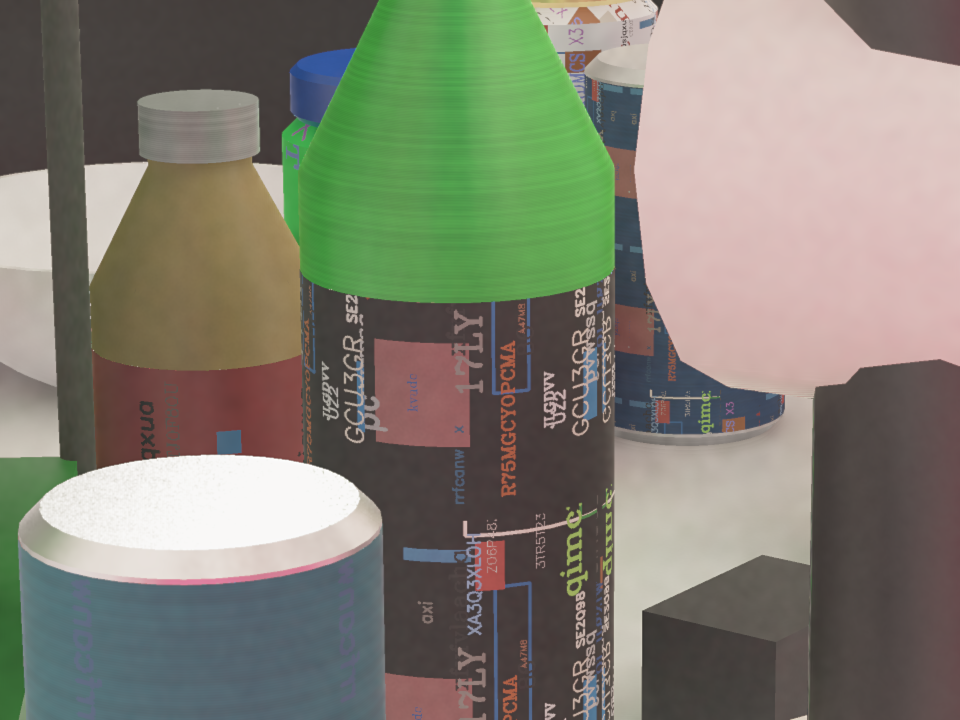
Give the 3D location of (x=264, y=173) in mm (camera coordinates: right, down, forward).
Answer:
(-80, -69, 1233)

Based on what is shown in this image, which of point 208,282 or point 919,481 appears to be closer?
point 919,481

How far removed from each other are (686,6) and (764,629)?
0.211m

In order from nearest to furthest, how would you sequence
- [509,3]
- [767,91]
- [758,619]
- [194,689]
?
[194,689] < [767,91] < [509,3] < [758,619]

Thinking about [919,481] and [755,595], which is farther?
[755,595]

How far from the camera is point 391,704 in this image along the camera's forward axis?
2.388 ft

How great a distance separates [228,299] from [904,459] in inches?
9.05

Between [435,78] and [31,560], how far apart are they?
0.165 meters

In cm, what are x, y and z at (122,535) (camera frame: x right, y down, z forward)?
(-6.3, 3.1, 58.2)

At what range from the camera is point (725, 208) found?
0.624m

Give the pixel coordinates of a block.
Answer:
(730, 646)

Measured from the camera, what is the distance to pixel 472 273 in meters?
0.700

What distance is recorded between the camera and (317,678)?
584 mm

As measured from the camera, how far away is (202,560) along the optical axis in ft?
1.878

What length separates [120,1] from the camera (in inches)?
54.88

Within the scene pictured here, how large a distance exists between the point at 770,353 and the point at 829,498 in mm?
32

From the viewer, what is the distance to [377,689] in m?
0.602

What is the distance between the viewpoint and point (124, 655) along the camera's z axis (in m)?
0.576
